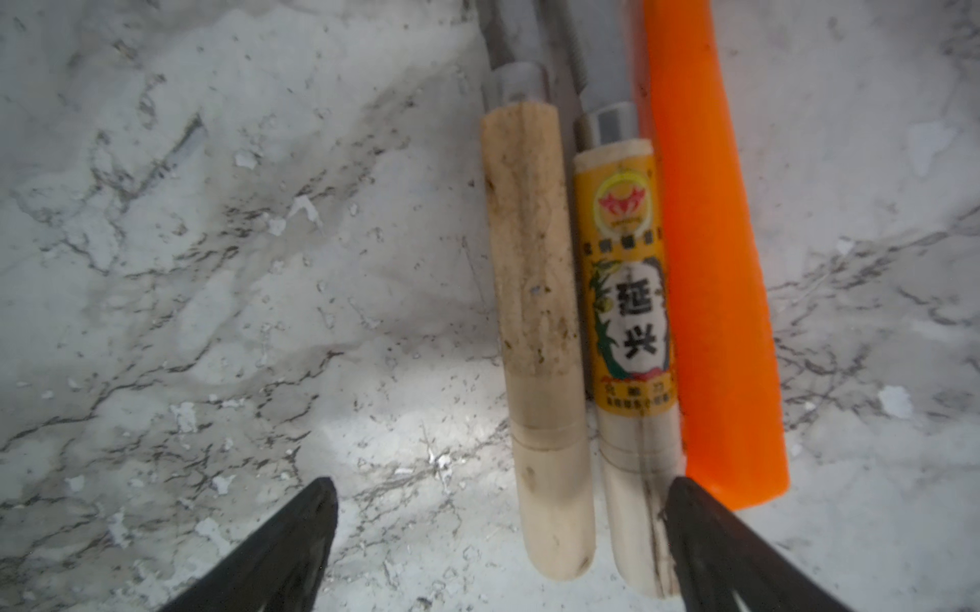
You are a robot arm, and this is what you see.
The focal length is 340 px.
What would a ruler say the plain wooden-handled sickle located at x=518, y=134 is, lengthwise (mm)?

136 millimeters

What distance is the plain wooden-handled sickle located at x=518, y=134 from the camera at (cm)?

8.3 centimeters

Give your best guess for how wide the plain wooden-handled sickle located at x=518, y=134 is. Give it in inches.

0.8 inches

